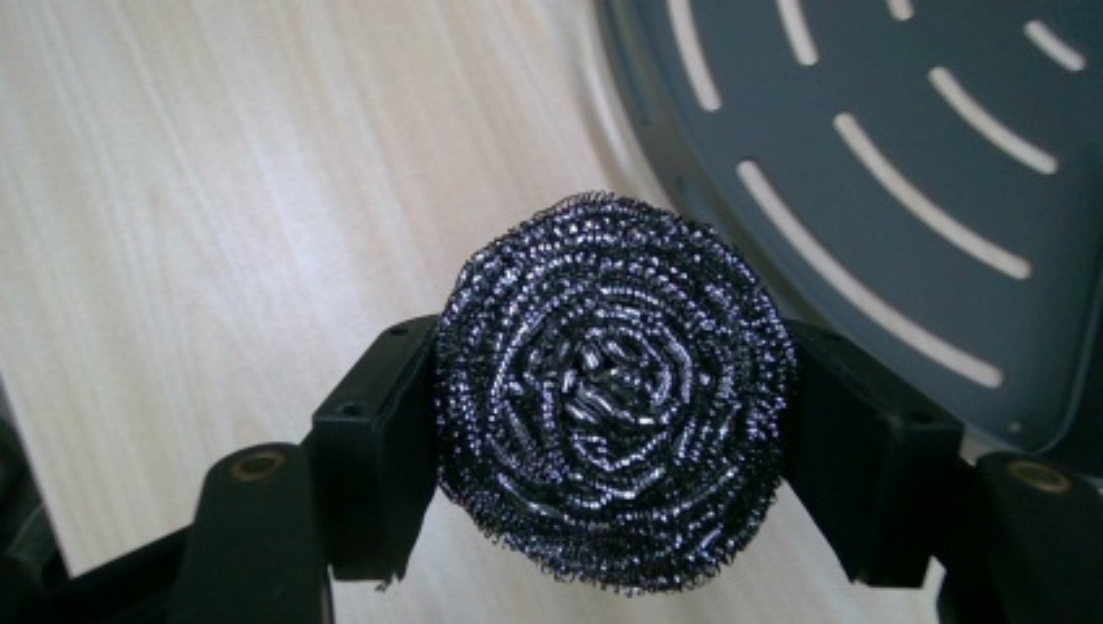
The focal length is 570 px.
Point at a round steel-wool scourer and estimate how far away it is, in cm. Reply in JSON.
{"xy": [617, 367], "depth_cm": 8.0}
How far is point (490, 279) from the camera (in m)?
0.083
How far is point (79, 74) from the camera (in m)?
0.201
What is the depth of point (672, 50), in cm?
20.5
